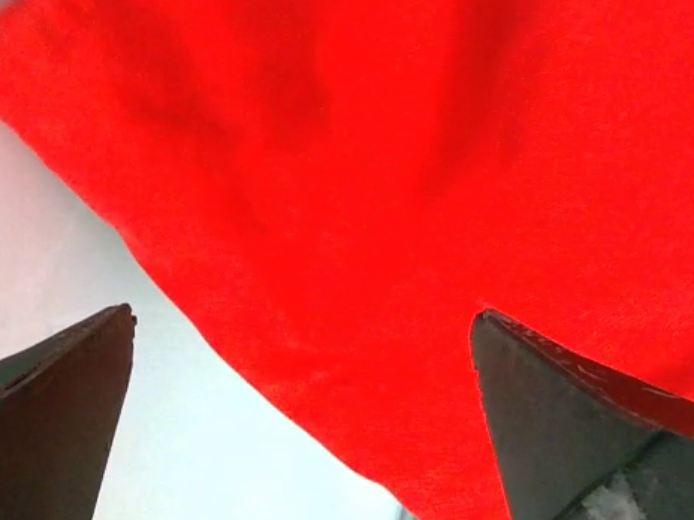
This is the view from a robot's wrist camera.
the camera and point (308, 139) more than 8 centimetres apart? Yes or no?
yes
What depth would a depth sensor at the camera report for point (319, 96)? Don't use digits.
nineteen centimetres
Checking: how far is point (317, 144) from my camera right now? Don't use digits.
twenty centimetres
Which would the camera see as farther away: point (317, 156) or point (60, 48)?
point (317, 156)
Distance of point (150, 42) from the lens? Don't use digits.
seventeen centimetres
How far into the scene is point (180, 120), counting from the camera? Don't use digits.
eighteen centimetres
